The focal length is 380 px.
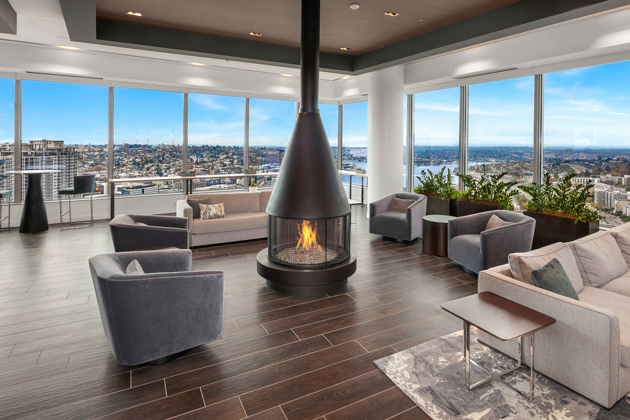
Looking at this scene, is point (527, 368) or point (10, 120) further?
point (10, 120)

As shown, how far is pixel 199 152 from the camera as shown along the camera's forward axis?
885 cm

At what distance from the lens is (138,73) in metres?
7.53

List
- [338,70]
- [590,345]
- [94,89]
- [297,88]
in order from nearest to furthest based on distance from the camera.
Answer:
[590,345], [338,70], [94,89], [297,88]

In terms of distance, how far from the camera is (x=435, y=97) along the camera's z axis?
7668 mm

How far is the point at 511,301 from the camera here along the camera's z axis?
248cm

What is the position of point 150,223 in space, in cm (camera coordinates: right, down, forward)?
(-190, 16, 434)

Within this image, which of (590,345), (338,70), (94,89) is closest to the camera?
(590,345)

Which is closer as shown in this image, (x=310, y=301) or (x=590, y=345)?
(x=590, y=345)

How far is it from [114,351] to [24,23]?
16.3ft

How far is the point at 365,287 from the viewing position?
409cm

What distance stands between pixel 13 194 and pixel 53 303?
4.94m

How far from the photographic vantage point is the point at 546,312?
2.34m

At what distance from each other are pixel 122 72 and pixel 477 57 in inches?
260

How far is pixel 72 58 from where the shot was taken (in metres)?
6.96

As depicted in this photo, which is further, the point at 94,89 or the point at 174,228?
the point at 94,89

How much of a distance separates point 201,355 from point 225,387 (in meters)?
0.46

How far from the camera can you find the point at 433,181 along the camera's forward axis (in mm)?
6840

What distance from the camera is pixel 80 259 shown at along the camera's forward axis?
5031mm

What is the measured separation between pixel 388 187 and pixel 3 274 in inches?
238

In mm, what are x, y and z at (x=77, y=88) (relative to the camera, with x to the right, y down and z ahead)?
(-4738, -2430, 7508)

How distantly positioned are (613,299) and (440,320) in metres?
1.25

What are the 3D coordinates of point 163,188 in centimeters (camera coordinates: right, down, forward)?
(-347, -49, 862)
